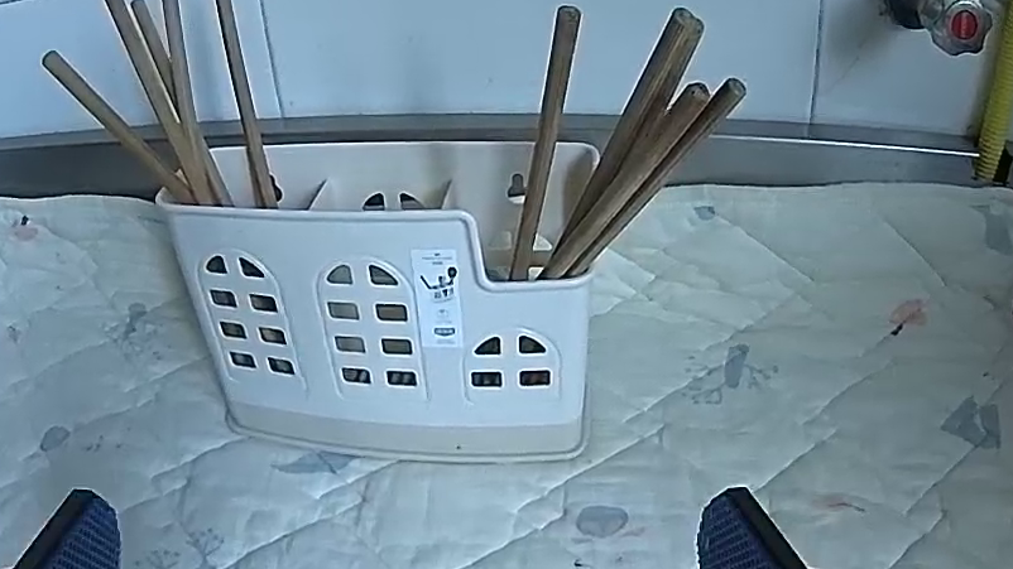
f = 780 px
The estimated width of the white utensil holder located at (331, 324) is 185 mm.
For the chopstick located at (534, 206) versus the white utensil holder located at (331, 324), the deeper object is the white utensil holder.
